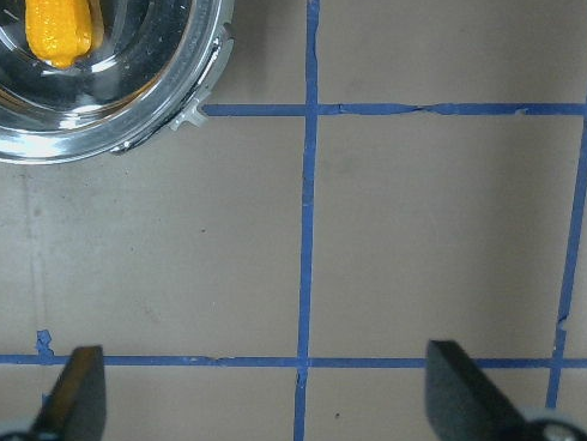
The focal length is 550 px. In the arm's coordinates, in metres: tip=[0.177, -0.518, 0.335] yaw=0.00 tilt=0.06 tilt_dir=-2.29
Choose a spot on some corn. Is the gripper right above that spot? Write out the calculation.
Corn: pixel (59, 26)
Going straight down, the gripper lands at: (249, 173)
Gap right in the picture: about -0.135 m
Gap up in the picture: about 0.120 m
Picture right, in the arm's axes = (cos(yaw), sin(yaw)) = (cos(0.00), sin(0.00)) = (1.000, 0.000)
Picture up, in the arm's axes = (-sin(yaw), cos(yaw)) = (0.000, 1.000)
Move = gap right * picture right + gap up * picture up = -0.135 * (1.000, 0.000) + 0.120 * (0.000, 1.000) = (-0.135, 0.120) m
Goal = tip + move = (0.177, -0.518) + (-0.135, 0.120) = (0.042, -0.398) m
Distance to move = sqrt((-0.135)^2 + 0.120^2) = 0.181 m
Lined up (within 0.02 m)? 0.181 >= 0.02, so no
